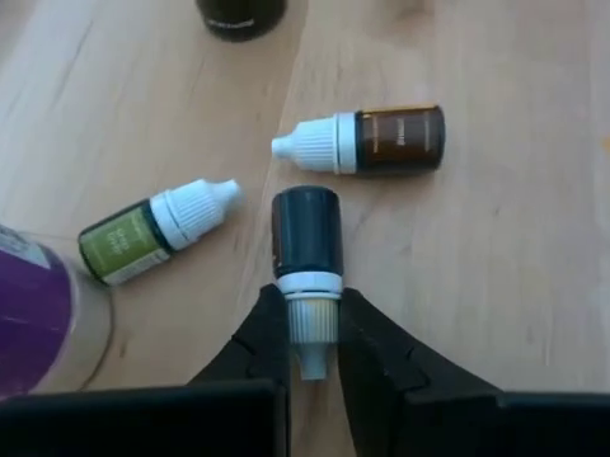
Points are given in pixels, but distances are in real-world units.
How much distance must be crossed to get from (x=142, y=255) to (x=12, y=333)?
37mm

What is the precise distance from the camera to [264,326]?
3.22 inches

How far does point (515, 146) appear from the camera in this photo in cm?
12.4

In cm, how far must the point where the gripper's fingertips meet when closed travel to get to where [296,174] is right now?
4.2

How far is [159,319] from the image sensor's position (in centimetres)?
11.7

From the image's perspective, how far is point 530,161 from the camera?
12.2cm

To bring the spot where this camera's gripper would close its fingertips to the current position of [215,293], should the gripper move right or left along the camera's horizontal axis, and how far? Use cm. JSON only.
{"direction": "left", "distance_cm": 2.8}

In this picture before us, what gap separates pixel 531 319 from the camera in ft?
0.347

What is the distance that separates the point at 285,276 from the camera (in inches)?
3.97

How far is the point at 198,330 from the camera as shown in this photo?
11.4 cm

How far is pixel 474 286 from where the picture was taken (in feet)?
0.362

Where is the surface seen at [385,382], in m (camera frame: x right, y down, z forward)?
(0.013, 0.026, 0.069)

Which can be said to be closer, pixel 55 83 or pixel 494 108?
pixel 494 108

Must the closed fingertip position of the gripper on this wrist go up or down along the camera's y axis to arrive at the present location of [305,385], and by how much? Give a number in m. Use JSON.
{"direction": "down", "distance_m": 0.021}

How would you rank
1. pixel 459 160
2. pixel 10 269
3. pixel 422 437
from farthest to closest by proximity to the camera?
pixel 459 160 → pixel 10 269 → pixel 422 437

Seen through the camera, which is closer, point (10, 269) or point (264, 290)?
point (10, 269)

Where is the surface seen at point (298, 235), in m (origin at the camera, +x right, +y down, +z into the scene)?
(-0.002, 0.002, 0.102)

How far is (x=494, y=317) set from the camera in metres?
0.107

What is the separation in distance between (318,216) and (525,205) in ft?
0.192

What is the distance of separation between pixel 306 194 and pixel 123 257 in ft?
0.174

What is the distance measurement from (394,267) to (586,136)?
6.7 cm

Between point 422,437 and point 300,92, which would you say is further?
point 300,92

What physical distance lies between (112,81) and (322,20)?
0.083 meters

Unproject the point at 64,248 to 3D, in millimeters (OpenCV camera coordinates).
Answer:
(-79, 6, 129)

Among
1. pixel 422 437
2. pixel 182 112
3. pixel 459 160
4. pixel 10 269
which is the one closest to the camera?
pixel 422 437

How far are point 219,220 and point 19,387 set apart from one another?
6.3cm

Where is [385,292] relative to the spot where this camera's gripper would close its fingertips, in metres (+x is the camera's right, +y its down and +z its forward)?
(0.019, -0.003, 0.003)
